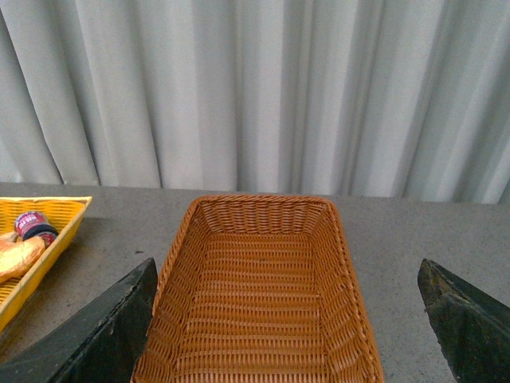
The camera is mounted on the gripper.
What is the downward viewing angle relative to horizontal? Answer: 29 deg
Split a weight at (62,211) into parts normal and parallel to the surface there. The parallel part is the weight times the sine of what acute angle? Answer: 63 deg
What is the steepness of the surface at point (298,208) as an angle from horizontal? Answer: 77 deg
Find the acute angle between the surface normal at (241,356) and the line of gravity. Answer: 4 deg
